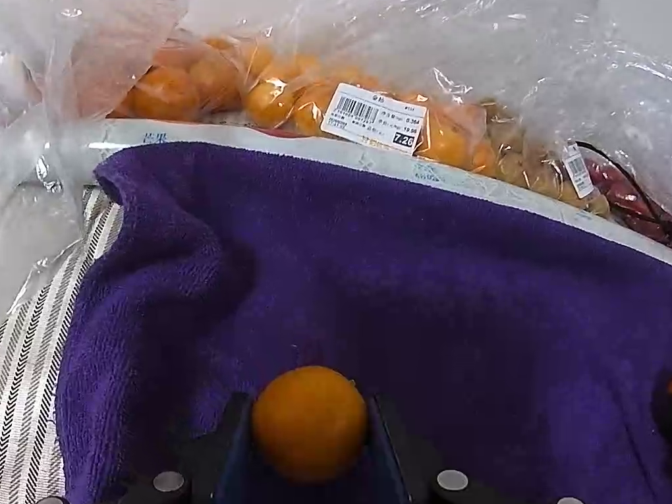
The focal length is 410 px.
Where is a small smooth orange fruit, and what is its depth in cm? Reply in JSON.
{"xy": [309, 422], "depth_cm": 10.4}
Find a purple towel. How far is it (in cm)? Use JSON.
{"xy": [414, 278], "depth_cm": 17.8}
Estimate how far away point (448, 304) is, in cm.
17.5
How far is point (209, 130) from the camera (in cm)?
16.8
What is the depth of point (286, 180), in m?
0.162
